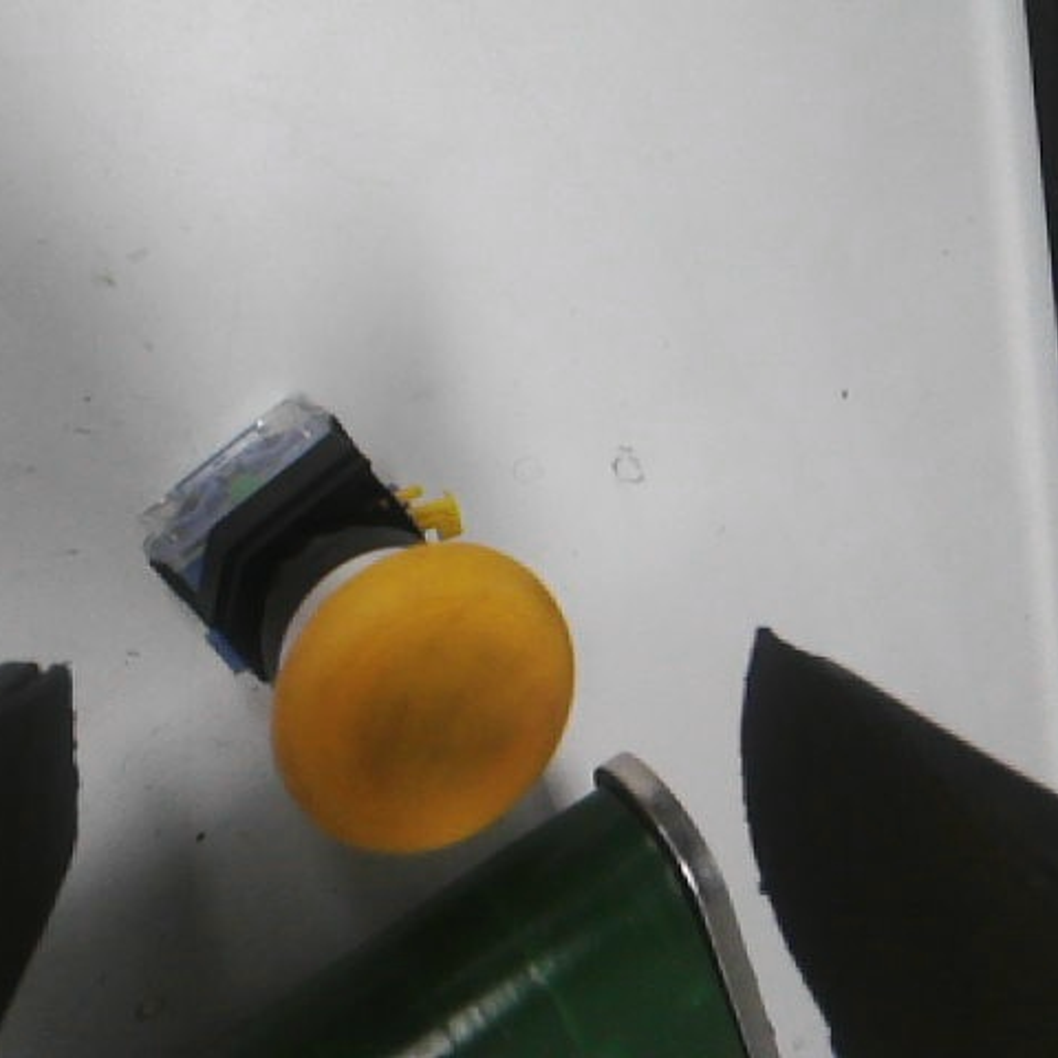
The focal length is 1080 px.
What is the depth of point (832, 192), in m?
0.223
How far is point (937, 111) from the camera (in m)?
0.228
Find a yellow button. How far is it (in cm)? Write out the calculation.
Location: (424, 684)
Endpoints: (308, 812), (538, 582)
Span in pixels = √((538 − 308)² + (812 − 582)²) = 325 px
True span ≈ 3.8 cm
Depth = focal length × true span ÷ span in pixels = 1080 × 3.8 ÷ 325 = 12.6 cm
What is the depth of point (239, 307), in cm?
18.0
